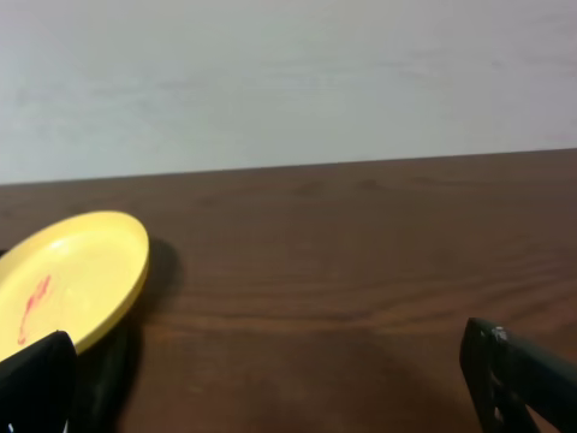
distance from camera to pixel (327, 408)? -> 26.8 cm.
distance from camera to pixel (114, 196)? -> 57.6 cm.
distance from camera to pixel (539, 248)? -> 41.3 cm.
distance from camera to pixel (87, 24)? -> 52.4 cm.
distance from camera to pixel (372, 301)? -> 35.7 cm.
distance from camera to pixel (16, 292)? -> 35.1 cm.
